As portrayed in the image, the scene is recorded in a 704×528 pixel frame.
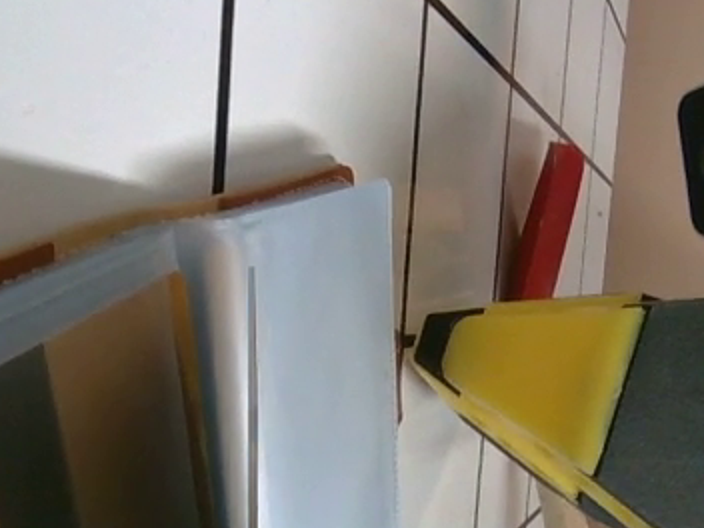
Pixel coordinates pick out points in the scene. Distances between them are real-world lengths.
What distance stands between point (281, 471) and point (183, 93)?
68 mm

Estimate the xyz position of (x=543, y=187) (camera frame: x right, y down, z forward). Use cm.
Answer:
(7.6, -3.0, 33.9)

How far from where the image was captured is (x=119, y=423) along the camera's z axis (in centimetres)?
10.0

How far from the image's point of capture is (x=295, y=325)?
14.0 centimetres

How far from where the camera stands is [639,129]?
0.631 meters

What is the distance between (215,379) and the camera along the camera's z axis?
0.384 ft

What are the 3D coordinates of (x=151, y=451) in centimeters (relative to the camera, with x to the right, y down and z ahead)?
(-2.8, 2.6, 10.6)

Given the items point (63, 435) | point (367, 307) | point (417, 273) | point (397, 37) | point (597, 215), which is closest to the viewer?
point (63, 435)

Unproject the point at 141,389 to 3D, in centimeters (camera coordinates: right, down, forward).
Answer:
(-2.9, 1.7, 10.5)

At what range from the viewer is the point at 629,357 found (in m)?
0.167

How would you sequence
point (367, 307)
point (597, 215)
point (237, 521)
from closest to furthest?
point (237, 521)
point (367, 307)
point (597, 215)

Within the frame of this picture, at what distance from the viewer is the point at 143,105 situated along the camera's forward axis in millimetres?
126

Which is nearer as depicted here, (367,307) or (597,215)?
(367,307)

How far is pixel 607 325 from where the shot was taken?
16.7 centimetres

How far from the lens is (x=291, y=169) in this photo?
0.172 metres

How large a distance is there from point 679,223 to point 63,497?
60.0 centimetres

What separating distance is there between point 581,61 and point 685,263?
225mm

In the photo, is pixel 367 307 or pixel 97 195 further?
pixel 367 307

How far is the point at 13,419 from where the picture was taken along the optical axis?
81 mm

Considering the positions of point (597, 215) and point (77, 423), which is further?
point (597, 215)

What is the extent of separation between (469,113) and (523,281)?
0.084m

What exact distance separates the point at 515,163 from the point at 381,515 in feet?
0.654

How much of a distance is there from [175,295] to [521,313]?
9.3 cm
